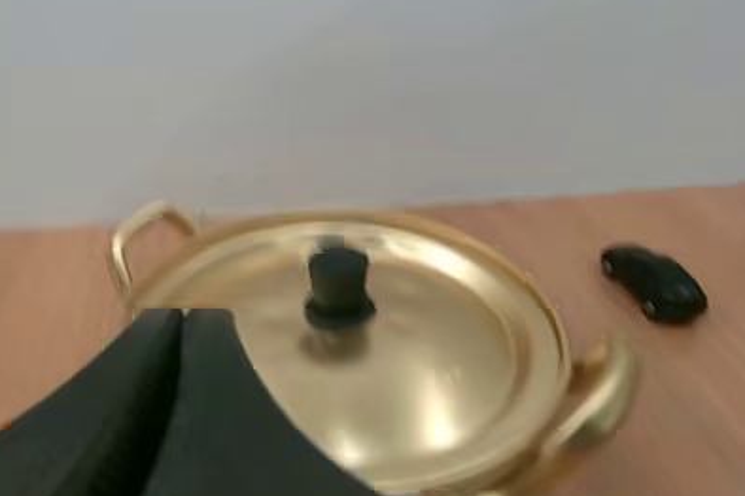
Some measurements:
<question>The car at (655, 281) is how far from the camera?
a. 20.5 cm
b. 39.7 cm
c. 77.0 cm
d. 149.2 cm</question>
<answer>b</answer>
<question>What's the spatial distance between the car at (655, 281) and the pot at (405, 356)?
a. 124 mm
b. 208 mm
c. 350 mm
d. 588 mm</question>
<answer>b</answer>
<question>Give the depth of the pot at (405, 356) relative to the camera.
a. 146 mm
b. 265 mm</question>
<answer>b</answer>
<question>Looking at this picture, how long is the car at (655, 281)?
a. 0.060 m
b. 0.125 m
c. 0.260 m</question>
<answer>a</answer>
